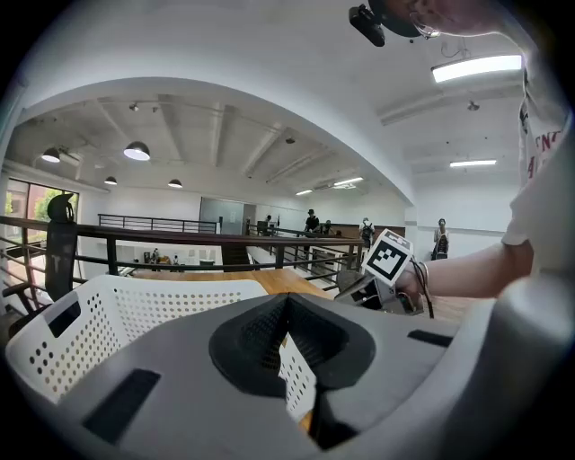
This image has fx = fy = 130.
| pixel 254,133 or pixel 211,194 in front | Pixel 254,133. |
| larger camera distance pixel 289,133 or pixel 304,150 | Pixel 304,150. |
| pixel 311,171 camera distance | 5.12 meters. |
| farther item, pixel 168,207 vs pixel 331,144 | Pixel 168,207. |
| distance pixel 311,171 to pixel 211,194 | 4.43 meters. |
